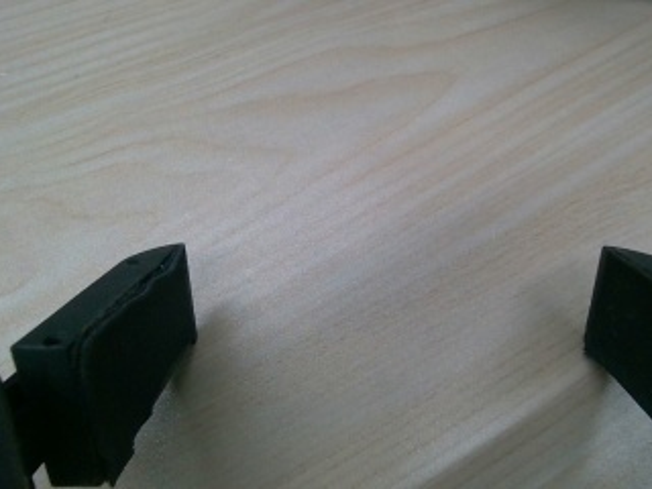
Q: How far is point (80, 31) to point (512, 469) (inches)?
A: About 7.0 inches apart.
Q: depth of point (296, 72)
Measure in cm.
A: 13.8 centimetres or so.
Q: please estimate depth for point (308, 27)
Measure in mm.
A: 147 millimetres, roughly.
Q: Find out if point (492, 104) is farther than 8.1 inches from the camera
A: no
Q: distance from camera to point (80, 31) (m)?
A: About 0.152 metres from the camera.
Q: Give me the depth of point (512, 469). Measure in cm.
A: Around 8.5 centimetres.
